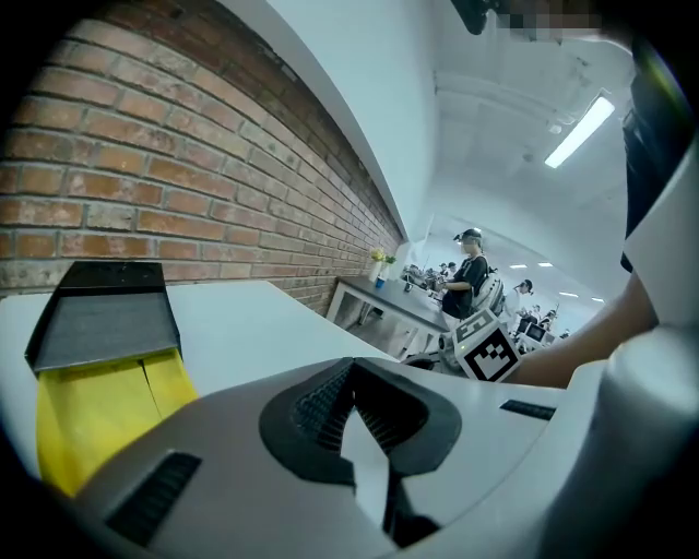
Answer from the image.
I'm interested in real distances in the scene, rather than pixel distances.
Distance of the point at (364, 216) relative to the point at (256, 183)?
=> about 82.5 centimeters
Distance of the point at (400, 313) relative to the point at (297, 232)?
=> about 73.5 centimeters
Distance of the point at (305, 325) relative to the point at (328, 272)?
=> about 61.0 centimeters
